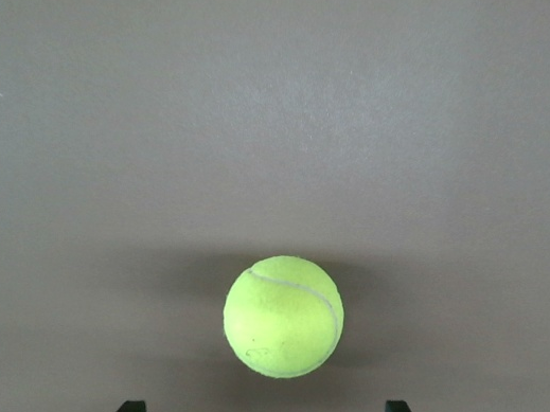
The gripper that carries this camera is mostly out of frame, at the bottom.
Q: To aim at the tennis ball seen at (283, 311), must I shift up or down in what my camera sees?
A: up
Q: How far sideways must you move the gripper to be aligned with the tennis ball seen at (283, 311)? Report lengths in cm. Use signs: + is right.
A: +0.6
